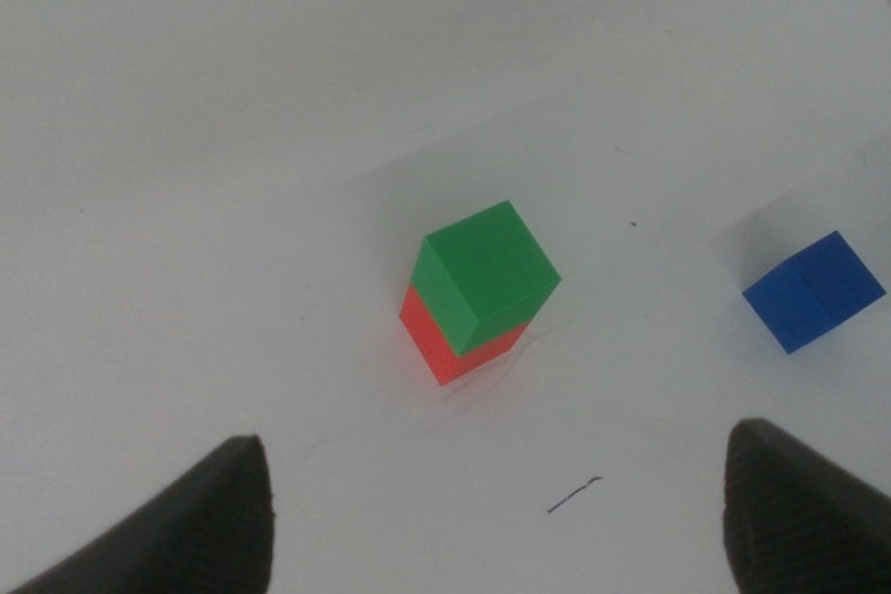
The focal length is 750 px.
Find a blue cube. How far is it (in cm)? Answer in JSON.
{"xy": [814, 289], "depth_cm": 44.5}
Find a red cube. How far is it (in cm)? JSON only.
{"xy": [429, 337], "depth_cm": 40.2}
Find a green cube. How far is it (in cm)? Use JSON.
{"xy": [482, 271], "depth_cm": 35.0}
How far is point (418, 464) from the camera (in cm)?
40.5
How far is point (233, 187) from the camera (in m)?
0.469
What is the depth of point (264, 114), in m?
0.504
